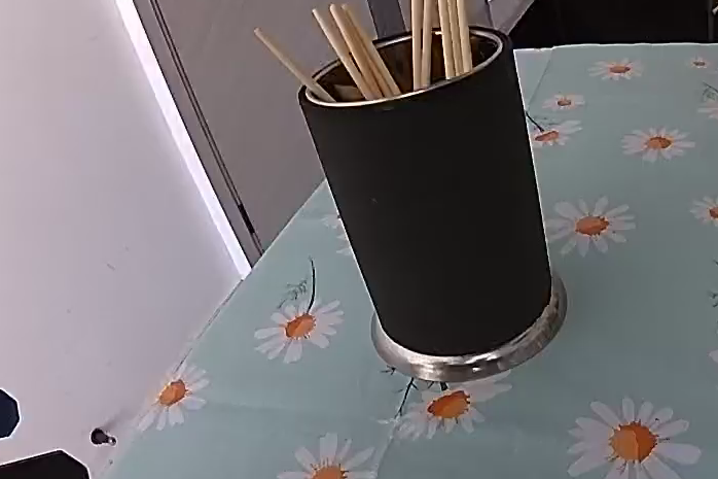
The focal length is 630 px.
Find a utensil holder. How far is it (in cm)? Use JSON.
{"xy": [434, 189], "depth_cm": 28.2}
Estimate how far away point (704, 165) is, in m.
0.460
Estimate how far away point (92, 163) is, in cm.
140.7
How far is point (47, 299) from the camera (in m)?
1.329
